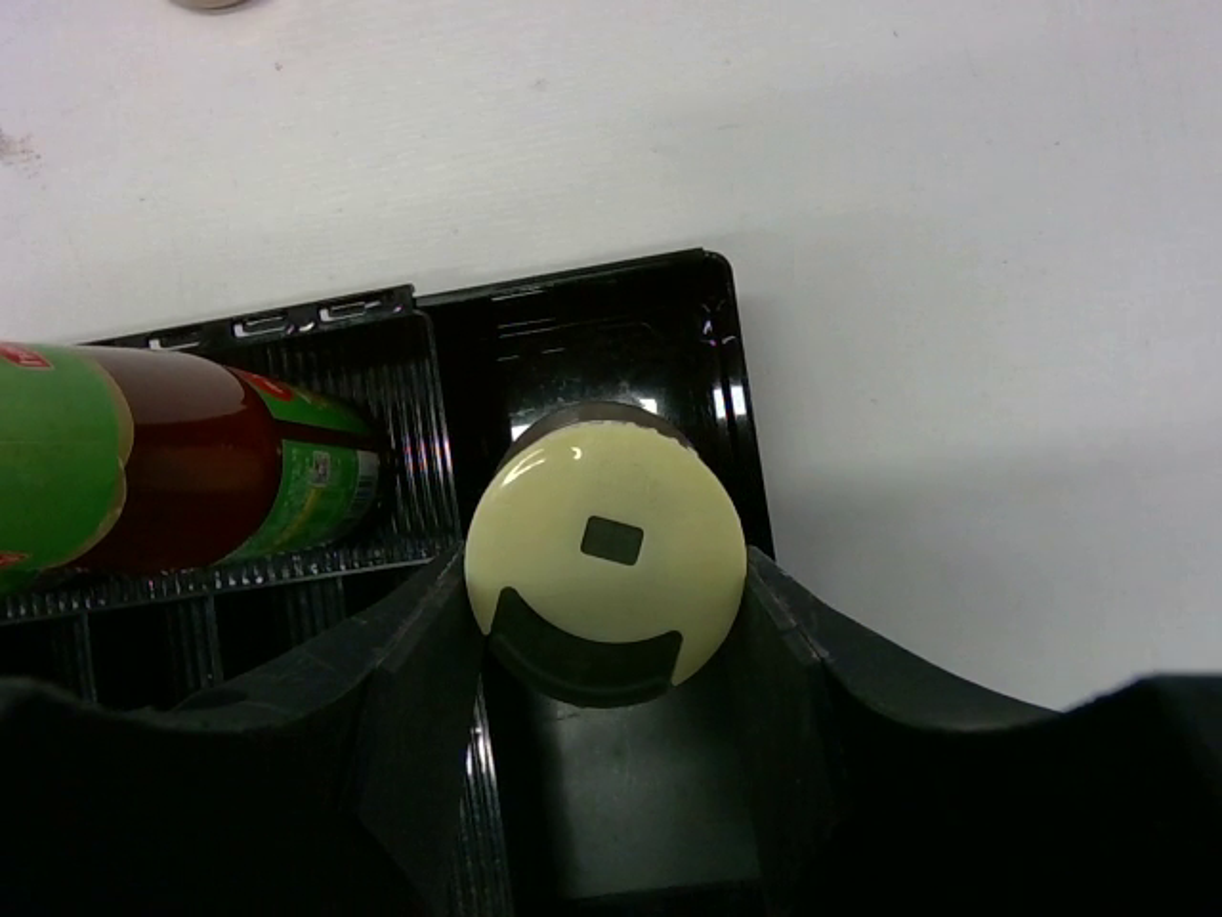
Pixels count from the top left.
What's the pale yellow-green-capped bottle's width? roughly 4.7 centimeters
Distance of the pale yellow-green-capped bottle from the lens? roughly 12.3 centimeters
